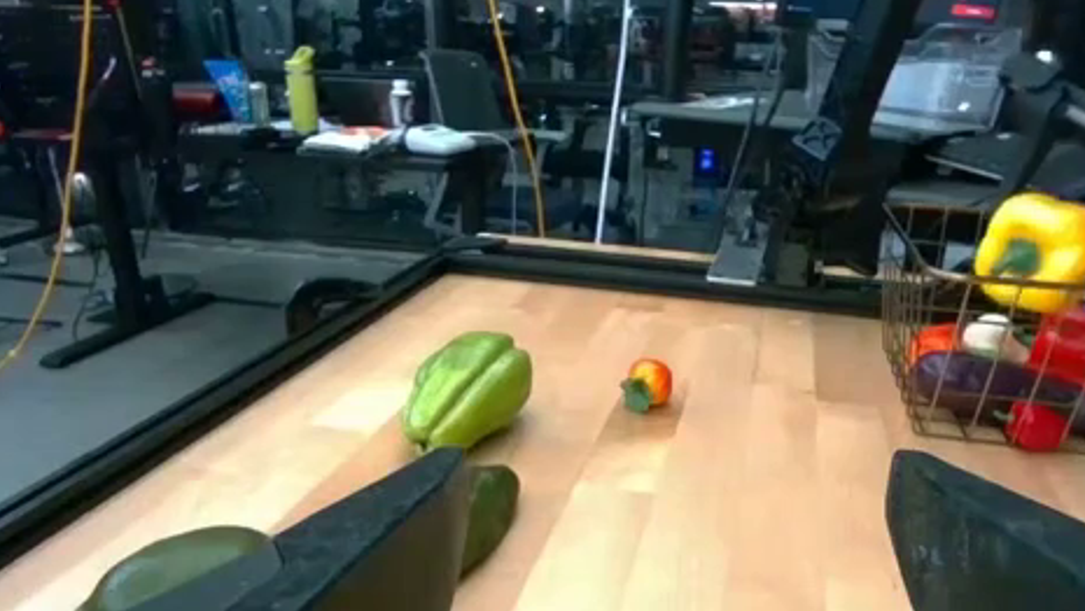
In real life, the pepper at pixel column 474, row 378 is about 3.6 inches long.
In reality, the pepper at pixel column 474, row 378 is 2.6 inches wide.
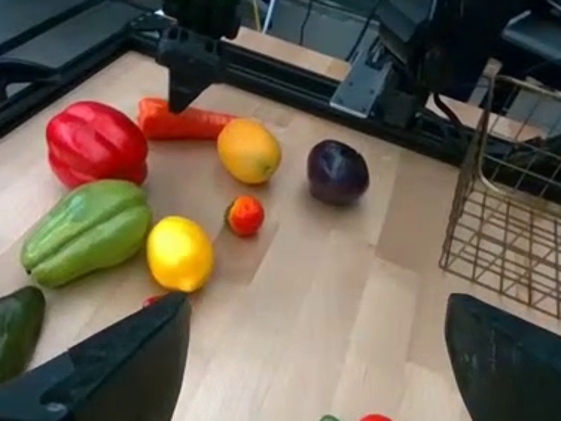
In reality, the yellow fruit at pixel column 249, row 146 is 2.7 inches wide.
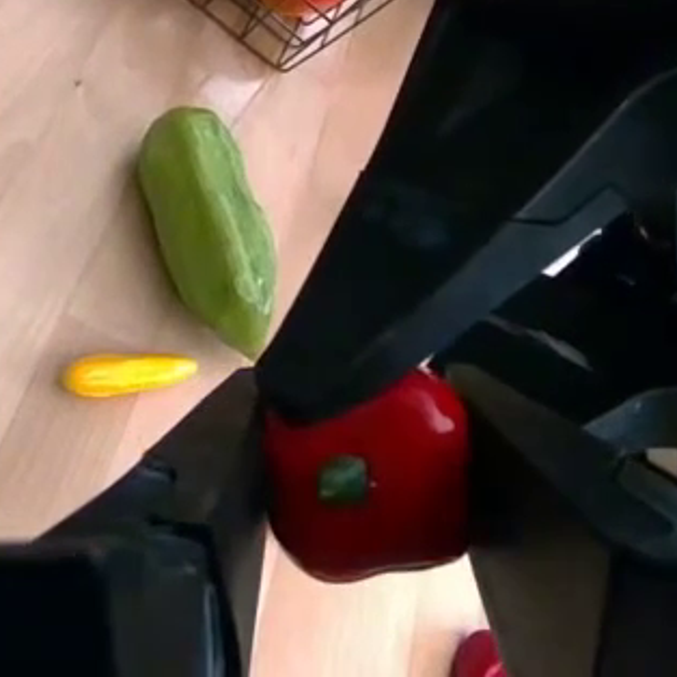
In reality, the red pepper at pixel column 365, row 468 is 1.0 inches wide.
